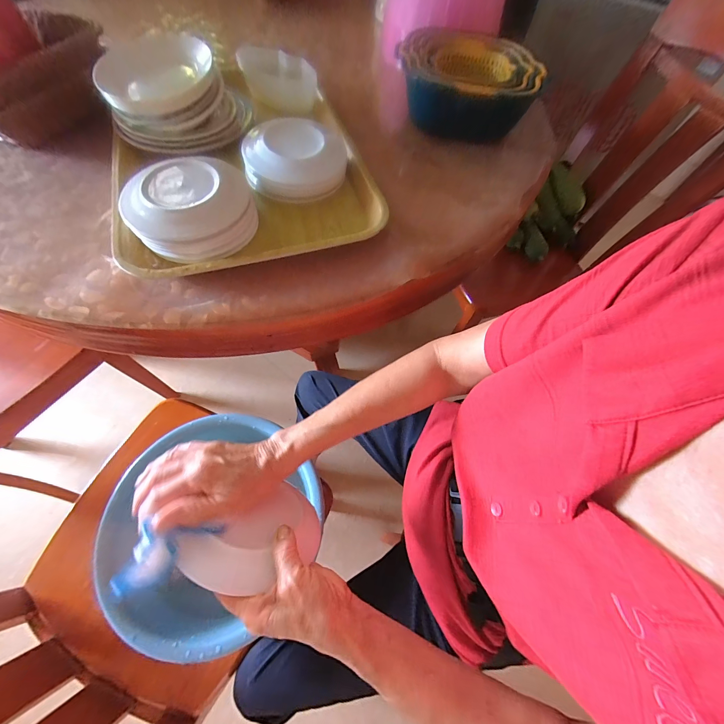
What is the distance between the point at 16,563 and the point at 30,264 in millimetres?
1003

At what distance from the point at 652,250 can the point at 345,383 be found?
0.519 meters

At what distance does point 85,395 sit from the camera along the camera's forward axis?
1122mm

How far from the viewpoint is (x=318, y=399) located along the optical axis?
2.119 ft

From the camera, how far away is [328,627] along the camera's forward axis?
239 millimetres

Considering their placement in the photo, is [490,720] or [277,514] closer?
[490,720]

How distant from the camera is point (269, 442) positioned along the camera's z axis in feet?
1.084

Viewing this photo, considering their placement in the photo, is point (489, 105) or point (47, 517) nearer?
point (489, 105)

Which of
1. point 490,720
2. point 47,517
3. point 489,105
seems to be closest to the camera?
point 490,720

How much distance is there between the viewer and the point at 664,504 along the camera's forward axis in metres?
0.168

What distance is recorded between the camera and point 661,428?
0.165 m

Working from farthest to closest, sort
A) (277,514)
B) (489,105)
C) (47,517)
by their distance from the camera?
(47,517)
(489,105)
(277,514)

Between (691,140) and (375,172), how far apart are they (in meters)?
0.832

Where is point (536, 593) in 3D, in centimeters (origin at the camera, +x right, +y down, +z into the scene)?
(13.5, 17.9, 23.5)

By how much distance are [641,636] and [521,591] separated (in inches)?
3.17

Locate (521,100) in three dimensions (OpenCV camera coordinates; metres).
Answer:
(0.263, -0.430, 0.502)

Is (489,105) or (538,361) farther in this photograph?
(489,105)

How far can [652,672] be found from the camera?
172 mm

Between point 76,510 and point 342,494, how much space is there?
2.081ft

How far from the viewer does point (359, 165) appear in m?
0.465

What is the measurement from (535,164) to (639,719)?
771 millimetres

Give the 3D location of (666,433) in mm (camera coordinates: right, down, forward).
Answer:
(164, 38, 164)

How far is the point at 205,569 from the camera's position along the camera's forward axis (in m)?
0.252
